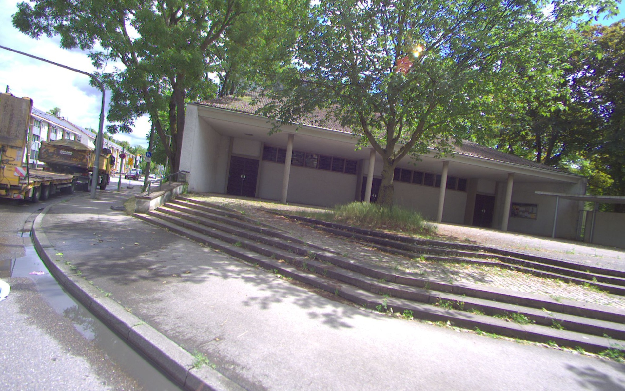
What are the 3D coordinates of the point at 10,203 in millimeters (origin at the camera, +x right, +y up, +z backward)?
(-10710, -262, -11493)

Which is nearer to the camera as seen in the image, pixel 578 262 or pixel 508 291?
pixel 508 291

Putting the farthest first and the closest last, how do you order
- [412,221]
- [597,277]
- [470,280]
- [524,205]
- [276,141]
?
[524,205], [276,141], [412,221], [597,277], [470,280]

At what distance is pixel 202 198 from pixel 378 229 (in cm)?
803

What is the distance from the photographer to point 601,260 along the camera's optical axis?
8.47m

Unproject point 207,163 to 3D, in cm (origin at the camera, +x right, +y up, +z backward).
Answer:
(-590, 172, -1821)

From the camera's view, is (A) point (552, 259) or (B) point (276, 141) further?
(B) point (276, 141)

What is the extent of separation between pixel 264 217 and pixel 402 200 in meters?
16.6

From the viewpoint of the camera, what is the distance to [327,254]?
627 cm

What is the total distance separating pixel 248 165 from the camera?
68.8 ft

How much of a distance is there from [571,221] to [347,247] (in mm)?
21091

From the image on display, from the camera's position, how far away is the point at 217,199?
46.1ft

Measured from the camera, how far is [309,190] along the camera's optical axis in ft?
74.1

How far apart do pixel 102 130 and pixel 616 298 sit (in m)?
19.0

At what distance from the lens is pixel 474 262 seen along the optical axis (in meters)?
7.02

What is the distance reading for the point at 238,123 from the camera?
1614 centimetres

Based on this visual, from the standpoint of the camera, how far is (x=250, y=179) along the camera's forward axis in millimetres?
21051

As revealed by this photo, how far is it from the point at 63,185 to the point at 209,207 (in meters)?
12.2

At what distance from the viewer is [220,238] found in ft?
25.6

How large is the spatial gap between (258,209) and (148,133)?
6267 cm

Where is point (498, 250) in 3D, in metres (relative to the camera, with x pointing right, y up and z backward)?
(4.58, -1.30, -7.94)

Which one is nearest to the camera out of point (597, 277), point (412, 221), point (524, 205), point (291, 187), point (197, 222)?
point (597, 277)

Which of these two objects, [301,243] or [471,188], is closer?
[301,243]
